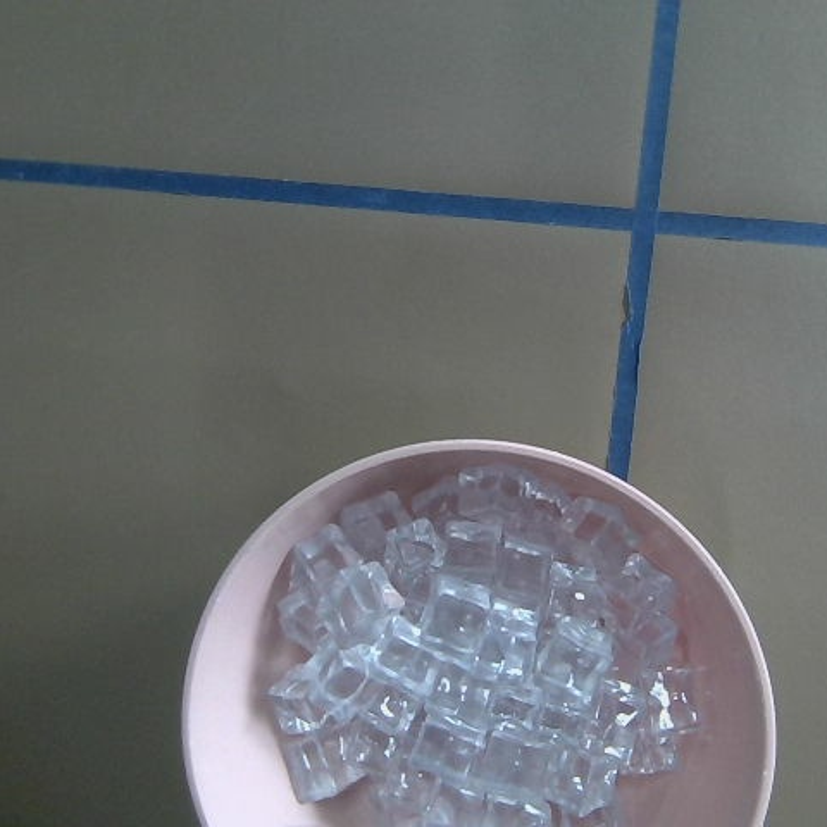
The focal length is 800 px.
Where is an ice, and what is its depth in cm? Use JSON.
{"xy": [366, 521], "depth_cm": 31.7}
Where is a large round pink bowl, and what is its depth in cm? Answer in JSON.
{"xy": [719, 788], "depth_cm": 29.0}
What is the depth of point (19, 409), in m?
0.38
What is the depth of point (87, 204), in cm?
37.1
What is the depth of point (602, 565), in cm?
31.4
